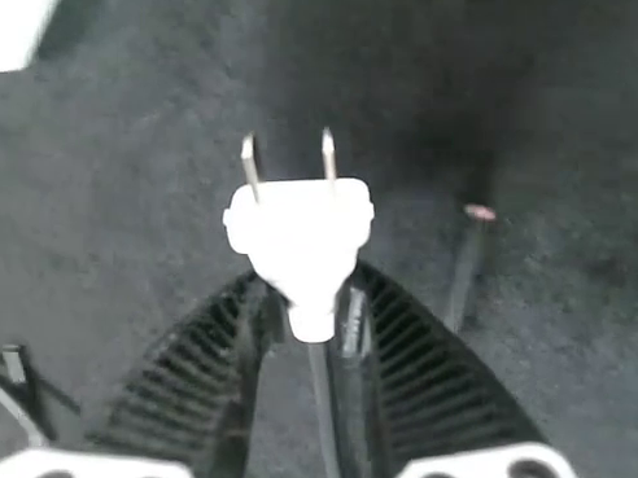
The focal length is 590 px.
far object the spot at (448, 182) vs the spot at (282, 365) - the spot at (282, 365)
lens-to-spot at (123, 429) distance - 0.090 meters
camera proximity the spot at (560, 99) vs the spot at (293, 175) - the spot at (560, 99)
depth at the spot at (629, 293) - 0.133 meters
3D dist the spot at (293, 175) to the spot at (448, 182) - 0.038 meters
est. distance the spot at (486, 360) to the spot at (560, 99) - 0.069 meters
